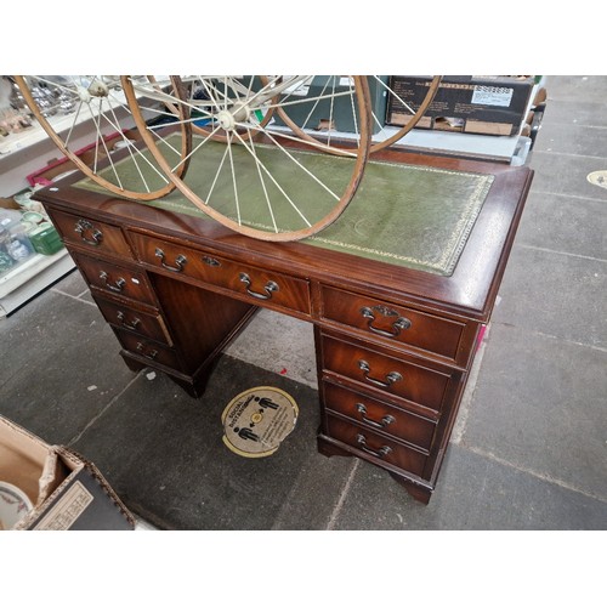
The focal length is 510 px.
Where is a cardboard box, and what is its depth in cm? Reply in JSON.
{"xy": [464, 103], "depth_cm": 170.9}
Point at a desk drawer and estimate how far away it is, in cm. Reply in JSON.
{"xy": [225, 273], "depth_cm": 122.8}
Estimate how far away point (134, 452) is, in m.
1.70
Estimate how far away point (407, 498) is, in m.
1.53
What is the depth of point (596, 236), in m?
2.45
